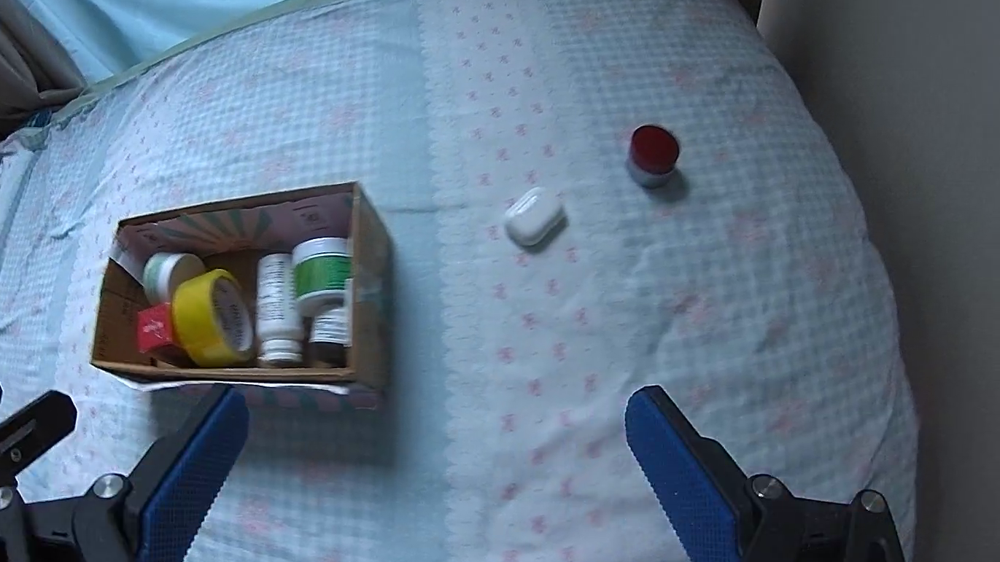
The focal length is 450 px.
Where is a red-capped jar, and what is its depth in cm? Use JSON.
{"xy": [654, 156], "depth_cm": 39.1}
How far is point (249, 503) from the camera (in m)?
0.37
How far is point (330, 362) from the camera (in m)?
0.39
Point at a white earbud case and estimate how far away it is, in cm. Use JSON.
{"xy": [534, 216], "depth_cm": 41.7}
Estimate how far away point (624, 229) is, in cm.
40.7
